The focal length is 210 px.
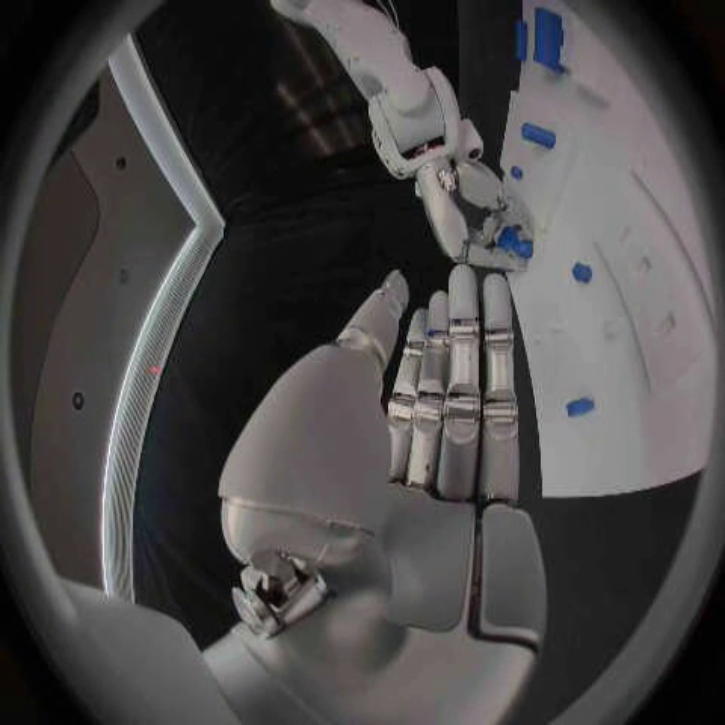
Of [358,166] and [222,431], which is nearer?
[222,431]

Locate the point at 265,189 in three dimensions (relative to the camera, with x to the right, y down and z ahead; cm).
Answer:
(-69.8, -95.4, 110.9)

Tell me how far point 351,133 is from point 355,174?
21.9 cm

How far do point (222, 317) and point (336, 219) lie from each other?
30.18 inches

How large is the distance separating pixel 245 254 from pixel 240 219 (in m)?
0.433

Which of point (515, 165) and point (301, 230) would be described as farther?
point (301, 230)

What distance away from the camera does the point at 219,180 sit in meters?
0.998

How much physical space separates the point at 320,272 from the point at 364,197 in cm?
52.5

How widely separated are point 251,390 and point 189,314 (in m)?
0.775

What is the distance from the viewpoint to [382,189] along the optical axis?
1.092m

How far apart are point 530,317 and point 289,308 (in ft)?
2.928

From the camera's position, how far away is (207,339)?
0.915 metres

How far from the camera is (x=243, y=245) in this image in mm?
1132

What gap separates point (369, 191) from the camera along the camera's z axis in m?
1.104

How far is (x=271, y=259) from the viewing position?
1.029 meters

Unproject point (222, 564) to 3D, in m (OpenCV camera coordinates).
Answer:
(-0.519, 0.576, 0.490)

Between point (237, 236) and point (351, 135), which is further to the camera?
point (237, 236)

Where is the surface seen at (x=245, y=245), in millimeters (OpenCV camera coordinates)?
(-803, -626, 1129)

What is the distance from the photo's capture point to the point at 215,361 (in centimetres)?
85.9

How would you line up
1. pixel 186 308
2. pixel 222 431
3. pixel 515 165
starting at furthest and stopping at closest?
pixel 186 308 > pixel 222 431 > pixel 515 165

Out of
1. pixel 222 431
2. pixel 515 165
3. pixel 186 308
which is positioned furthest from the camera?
pixel 186 308

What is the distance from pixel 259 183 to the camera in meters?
1.071

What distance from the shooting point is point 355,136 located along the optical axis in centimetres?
88.6
